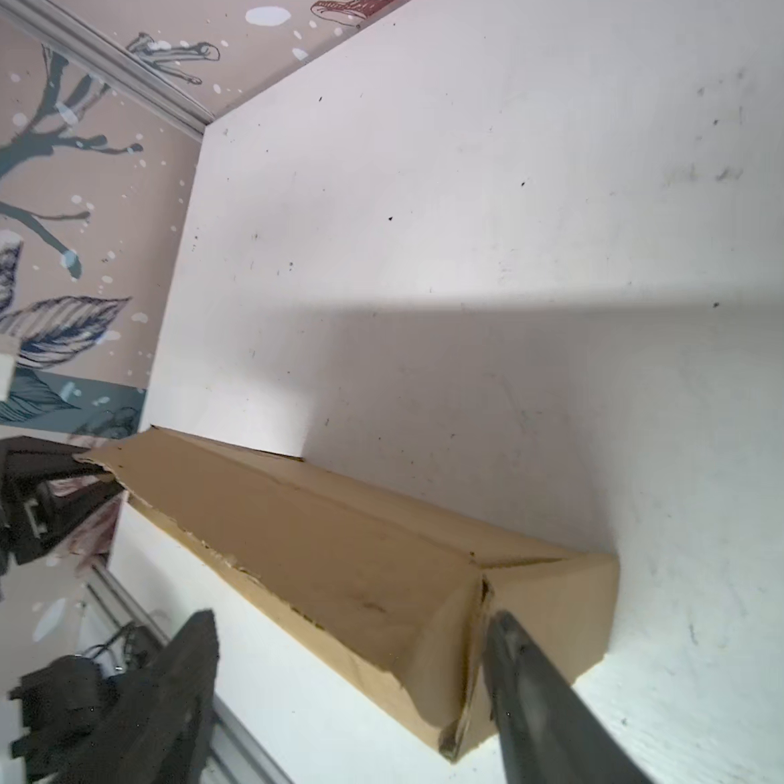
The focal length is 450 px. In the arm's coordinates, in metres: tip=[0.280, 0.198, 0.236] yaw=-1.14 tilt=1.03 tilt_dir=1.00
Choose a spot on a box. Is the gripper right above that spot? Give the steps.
Box: at (382, 578)
Where the gripper would land: (485, 603)
Gap right in the picture ≈ -0.027 m
Gap up in the picture ≈ 0.007 m
Picture right, in the arm's axes = (cos(yaw), sin(yaw)) = (cos(-1.14), sin(-1.14)) = (0.418, -0.909)
Picture up, in the arm's axes = (-sin(yaw), cos(yaw)) = (0.909, 0.418)
Move = gap right × picture right + gap up × picture up = -0.027 × (0.418, -0.909) + 0.007 × (0.909, 0.418) = (-0.005, 0.027) m
Goal = tip + move = (0.280, 0.198) + (-0.005, 0.027) = (0.275, 0.225) m
Distance to move = √((-0.005)² + 0.027²) = 0.027 m
Lined up (within 0.02 m)? 0.027 ≥ 0.02, so no
